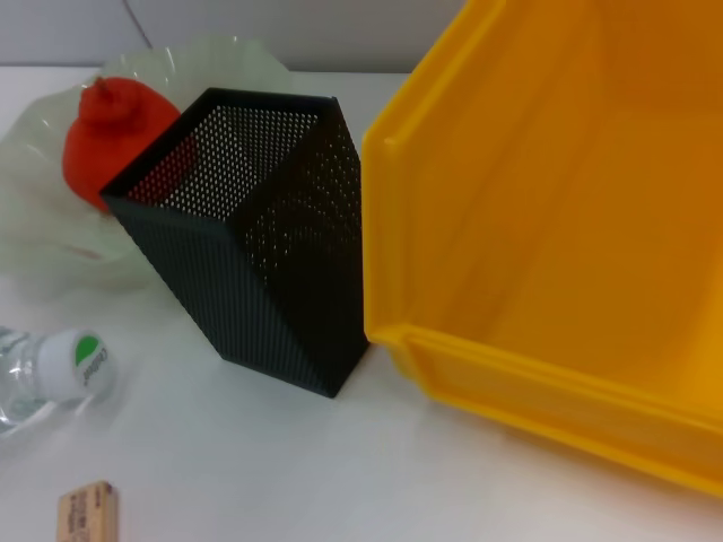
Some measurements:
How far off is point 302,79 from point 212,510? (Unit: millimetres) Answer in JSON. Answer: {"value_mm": 336}
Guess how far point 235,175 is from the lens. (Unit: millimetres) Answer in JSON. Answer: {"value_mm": 318}
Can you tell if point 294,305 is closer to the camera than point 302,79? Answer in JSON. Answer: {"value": true}
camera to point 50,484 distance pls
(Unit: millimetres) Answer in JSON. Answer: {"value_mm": 321}
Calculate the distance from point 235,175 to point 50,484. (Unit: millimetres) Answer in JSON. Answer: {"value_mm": 167}
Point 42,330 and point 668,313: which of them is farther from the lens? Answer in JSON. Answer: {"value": "point 42,330"}
